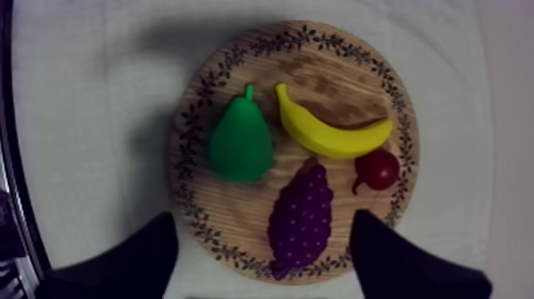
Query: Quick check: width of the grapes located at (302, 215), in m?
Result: 0.067 m
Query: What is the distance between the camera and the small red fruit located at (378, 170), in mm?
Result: 331 mm
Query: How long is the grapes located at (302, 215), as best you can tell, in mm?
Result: 113 mm
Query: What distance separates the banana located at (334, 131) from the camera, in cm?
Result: 31.7 cm
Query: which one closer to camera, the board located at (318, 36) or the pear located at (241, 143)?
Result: The pear
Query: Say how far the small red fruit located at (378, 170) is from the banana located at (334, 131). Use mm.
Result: 70 mm
